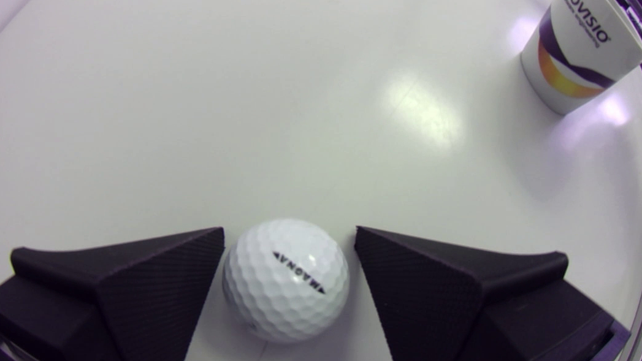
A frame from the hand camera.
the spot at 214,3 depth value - 15.3 centimeters
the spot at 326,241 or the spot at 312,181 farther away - the spot at 312,181
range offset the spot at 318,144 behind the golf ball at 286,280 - 4.2 centimeters
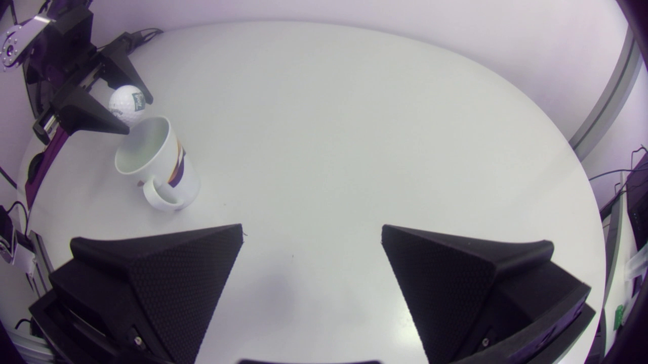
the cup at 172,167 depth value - 21.1 centimeters
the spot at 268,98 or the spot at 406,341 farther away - the spot at 268,98
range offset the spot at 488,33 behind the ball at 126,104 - 24.6 centimeters
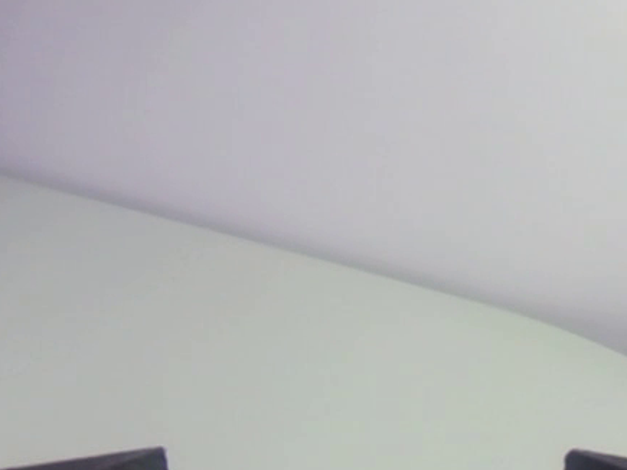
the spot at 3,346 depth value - 52.3 centimeters
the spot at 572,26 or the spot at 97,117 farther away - the spot at 97,117
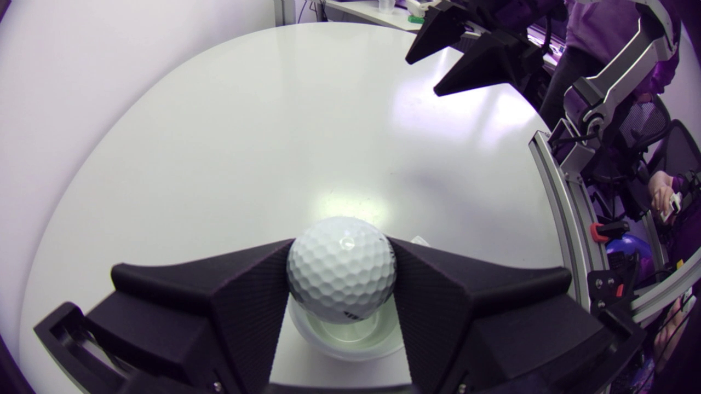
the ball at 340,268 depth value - 10.5 centimeters
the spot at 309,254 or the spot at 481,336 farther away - the spot at 309,254
